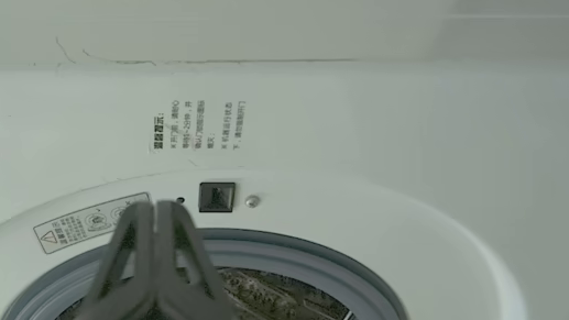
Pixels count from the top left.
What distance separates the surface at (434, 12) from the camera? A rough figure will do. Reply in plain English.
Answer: 35 cm or so.
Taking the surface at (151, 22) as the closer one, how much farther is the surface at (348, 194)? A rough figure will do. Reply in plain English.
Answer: By about 6 cm.
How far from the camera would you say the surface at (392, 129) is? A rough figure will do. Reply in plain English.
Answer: Roughly 31 cm.
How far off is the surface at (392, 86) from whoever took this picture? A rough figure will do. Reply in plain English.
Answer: 29 cm from the camera.
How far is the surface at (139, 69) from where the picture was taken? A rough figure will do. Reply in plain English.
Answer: Roughly 26 cm from the viewpoint.
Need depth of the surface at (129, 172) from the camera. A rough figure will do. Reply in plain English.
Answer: I'd say 29 cm.
